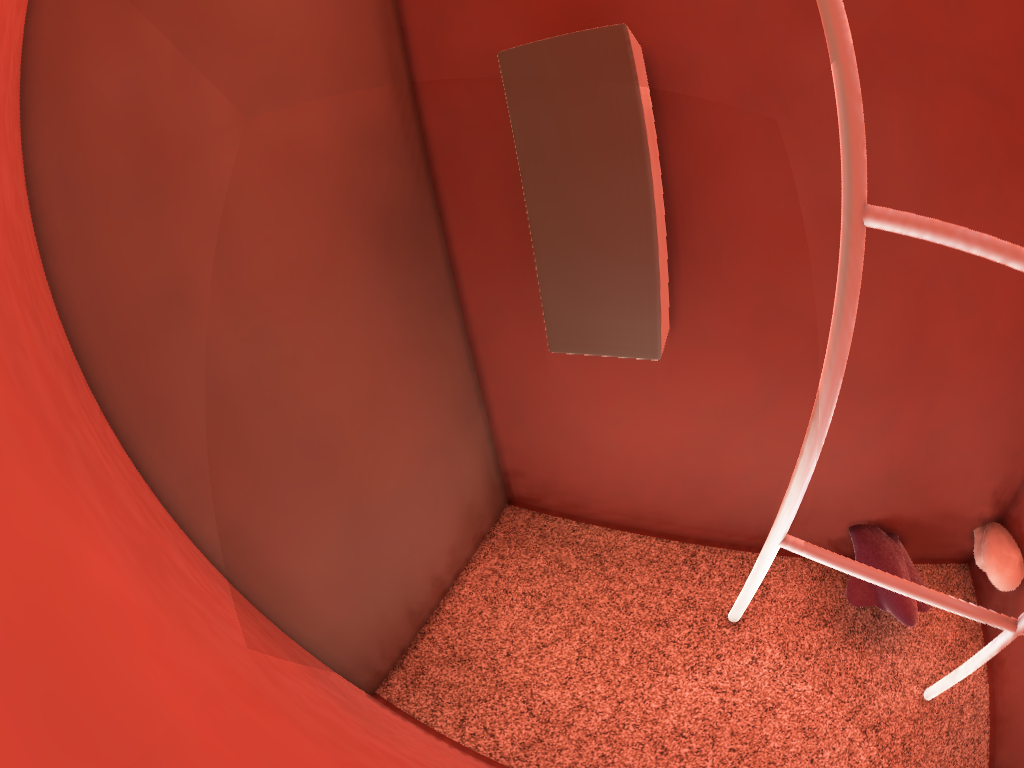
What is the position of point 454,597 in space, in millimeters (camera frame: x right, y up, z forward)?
(-211, -783, 1279)

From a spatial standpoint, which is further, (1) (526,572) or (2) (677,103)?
(1) (526,572)

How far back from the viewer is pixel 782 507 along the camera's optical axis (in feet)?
2.320

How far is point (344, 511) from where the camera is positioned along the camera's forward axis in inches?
34.66

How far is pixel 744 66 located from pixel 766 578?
1.517 m

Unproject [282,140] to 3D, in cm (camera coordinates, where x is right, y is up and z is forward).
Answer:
(-47.7, 50.6, 60.5)

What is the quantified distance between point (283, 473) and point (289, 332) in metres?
0.299

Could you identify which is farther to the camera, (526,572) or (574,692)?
(526,572)

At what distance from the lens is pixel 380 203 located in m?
0.883

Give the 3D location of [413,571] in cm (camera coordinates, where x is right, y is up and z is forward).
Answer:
(-31.5, -60.0, 112.8)

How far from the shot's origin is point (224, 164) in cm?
51.1

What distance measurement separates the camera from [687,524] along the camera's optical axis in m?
1.271

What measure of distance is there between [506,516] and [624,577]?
571 millimetres

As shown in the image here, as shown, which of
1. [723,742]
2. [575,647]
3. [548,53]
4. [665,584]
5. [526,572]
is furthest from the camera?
[526,572]

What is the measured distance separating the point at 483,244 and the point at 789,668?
1.610 meters

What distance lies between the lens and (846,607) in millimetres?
833

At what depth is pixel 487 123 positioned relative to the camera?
2.858ft

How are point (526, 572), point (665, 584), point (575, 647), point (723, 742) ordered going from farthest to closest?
point (526, 572), point (665, 584), point (575, 647), point (723, 742)

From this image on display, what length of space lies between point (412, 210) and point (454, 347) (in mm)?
448

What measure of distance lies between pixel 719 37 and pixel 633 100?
0.330 metres

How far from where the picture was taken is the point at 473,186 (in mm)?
991

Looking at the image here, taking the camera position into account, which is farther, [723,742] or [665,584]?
[665,584]

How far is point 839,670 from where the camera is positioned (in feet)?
2.188
